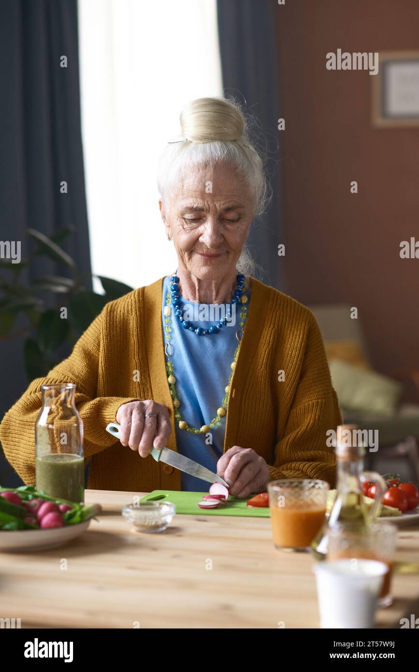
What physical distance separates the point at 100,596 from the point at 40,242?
226cm

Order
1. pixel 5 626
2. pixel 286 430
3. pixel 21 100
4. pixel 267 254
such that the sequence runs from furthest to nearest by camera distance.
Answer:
pixel 267 254
pixel 21 100
pixel 286 430
pixel 5 626

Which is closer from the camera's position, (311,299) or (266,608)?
(266,608)

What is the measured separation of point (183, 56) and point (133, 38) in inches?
15.0

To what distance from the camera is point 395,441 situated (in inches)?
171

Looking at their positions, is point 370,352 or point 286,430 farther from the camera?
point 370,352

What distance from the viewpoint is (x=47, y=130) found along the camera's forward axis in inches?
143

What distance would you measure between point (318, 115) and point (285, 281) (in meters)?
1.18

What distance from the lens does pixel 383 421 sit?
4.32 metres

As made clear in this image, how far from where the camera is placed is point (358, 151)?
5.39 meters

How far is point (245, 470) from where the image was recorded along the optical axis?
1.51 meters

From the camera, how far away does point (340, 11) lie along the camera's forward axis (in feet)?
17.4

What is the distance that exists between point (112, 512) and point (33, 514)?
23 cm

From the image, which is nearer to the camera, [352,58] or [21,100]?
[21,100]

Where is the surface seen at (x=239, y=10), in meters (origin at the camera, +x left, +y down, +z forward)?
(-0.20, -2.11, 5.03)

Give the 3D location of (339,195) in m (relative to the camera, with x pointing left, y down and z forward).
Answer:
(-0.91, -0.99, 5.44)

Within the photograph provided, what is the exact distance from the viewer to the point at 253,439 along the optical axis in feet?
6.04

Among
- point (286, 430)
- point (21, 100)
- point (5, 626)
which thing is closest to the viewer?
point (5, 626)

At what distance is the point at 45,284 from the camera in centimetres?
324

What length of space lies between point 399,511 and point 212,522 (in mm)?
323

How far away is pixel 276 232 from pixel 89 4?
6.71ft

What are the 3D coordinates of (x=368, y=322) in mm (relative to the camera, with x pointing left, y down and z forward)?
(-1116, -93, 5430)
